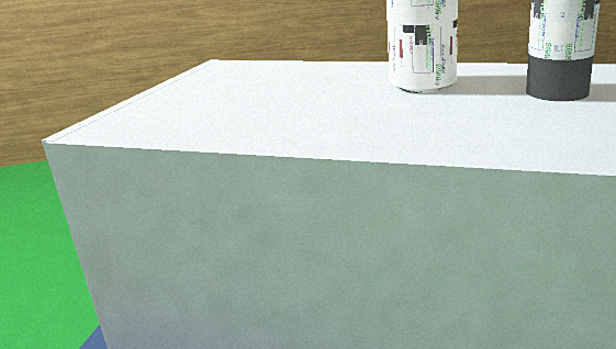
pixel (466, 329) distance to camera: 44.0 cm
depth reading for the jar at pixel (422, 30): 51.2 cm
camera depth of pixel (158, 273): 53.4 cm
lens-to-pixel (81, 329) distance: 171.3 cm
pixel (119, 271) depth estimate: 55.1 cm
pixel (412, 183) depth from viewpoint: 39.9 cm
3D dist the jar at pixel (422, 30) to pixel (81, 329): 155.3 cm
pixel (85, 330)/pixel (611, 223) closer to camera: Pixel (611, 223)
